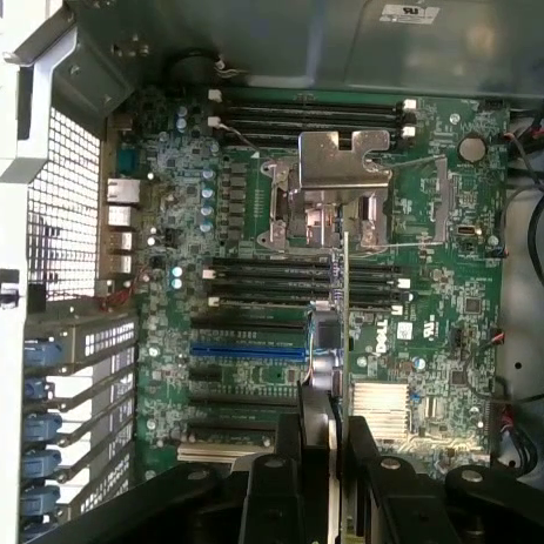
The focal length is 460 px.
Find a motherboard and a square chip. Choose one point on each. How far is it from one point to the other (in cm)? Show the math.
Motherboard: pixel (291, 247), depth ≈ 36.1 cm
Square chip: pixel (471, 302), depth ≈ 36.2 cm
Difference across the image ≈ 14.7 cm
Depth difference = 36.2 − 36.1 = 0.1 cm
Total distance = √(difference across the image² + depth difference²) = √(14.7² + 0.1²) = 14.7 cm
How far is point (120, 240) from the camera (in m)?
0.347
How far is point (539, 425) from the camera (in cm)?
36.9
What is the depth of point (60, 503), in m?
0.260
